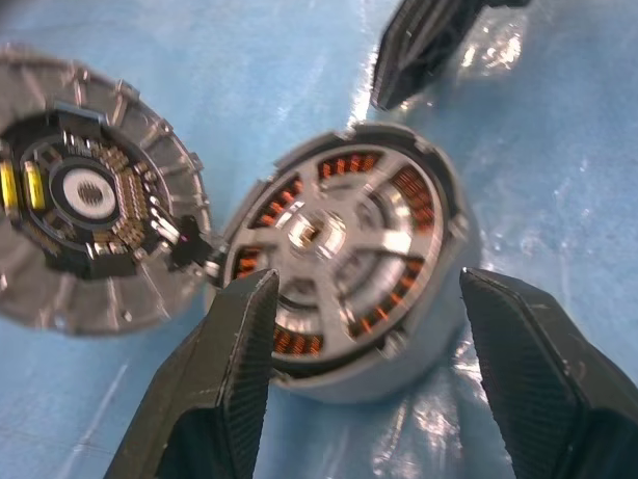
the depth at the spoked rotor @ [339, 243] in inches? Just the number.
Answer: 5.2
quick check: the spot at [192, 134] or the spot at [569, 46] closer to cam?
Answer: spot at [569, 46]
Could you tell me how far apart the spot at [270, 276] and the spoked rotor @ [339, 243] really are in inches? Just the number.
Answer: 1.5
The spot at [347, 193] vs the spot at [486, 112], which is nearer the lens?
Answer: spot at [347, 193]
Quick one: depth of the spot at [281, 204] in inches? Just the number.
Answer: 5.9
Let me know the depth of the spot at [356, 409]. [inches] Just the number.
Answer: 5.4
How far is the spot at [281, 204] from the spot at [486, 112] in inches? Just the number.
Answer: 4.2
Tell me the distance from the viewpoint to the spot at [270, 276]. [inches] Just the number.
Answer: 4.0
